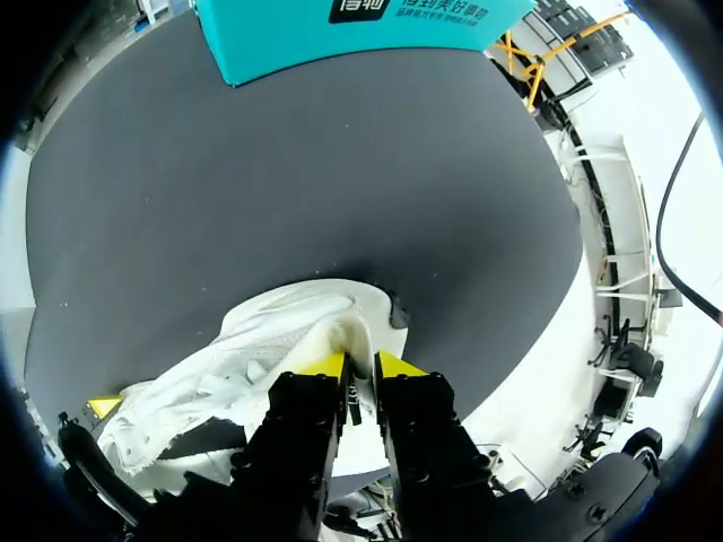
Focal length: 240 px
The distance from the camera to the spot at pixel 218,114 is 151mm.
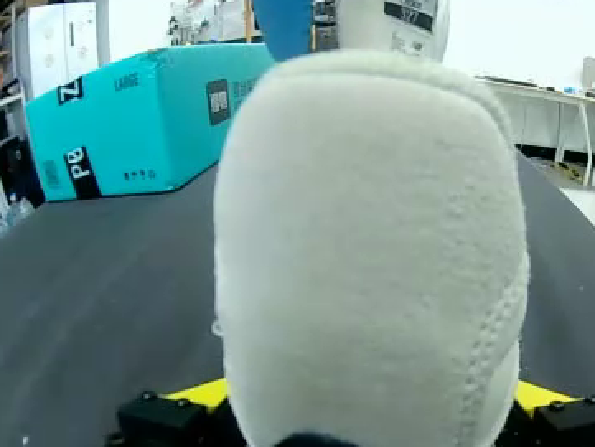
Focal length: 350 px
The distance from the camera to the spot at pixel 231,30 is 2689mm.
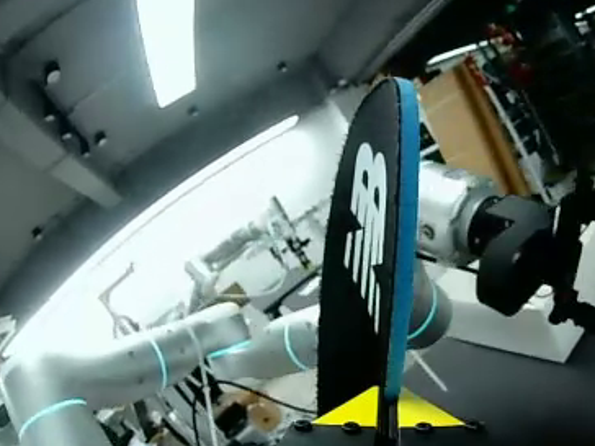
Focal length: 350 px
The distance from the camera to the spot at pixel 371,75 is 5013mm.
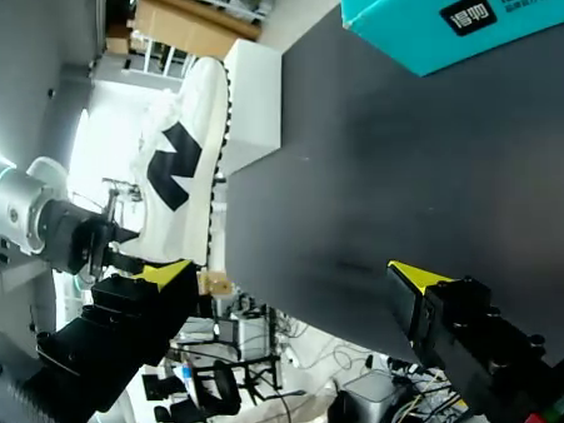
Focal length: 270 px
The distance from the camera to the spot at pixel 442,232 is 291mm.
